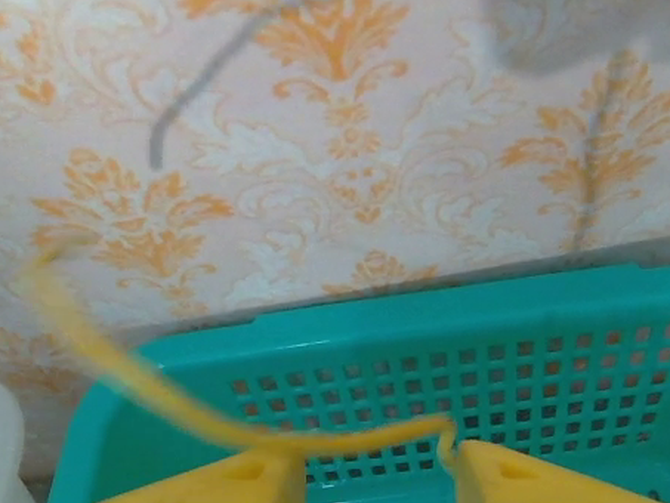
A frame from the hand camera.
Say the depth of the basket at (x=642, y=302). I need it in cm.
18.7 cm.

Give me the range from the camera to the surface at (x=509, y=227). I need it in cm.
19.1 cm.

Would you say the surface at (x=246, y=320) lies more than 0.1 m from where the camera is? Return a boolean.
True

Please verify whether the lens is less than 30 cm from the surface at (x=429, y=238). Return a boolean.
True

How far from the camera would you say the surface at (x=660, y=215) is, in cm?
19.1 cm.

